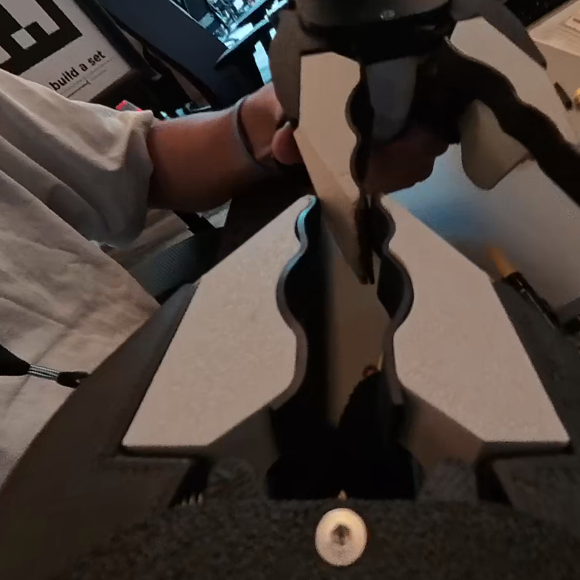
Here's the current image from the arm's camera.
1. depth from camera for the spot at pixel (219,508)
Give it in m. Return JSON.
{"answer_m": 0.057}
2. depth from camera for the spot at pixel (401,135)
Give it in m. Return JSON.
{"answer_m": 0.211}
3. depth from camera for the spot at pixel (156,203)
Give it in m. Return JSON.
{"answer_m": 0.479}
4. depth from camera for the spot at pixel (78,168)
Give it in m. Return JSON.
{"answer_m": 0.396}
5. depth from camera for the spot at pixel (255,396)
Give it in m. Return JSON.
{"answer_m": 0.074}
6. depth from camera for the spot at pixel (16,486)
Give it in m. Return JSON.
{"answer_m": 0.068}
